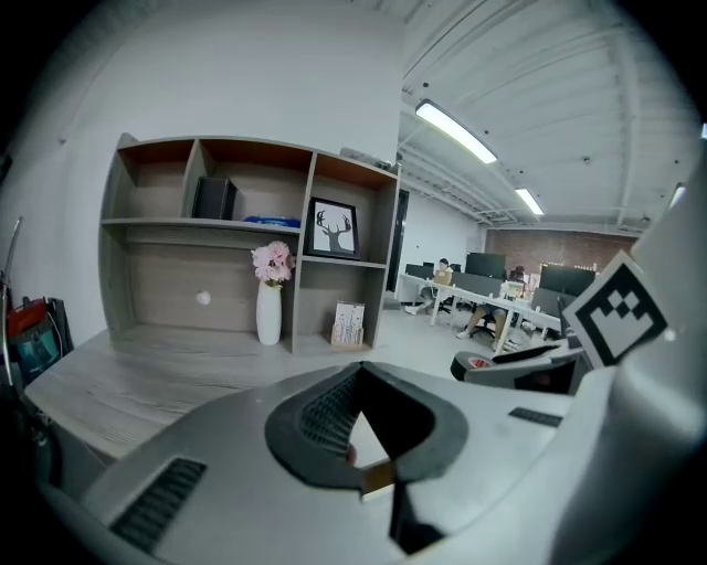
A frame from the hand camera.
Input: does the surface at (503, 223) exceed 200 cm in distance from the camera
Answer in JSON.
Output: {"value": true}
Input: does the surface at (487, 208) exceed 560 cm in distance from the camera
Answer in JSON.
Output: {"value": false}
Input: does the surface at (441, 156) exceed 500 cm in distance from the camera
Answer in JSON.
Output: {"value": false}
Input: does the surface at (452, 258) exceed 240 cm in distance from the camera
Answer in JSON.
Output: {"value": true}
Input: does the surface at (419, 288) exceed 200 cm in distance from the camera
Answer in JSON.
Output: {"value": true}
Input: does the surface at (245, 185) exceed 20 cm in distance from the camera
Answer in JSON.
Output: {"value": true}
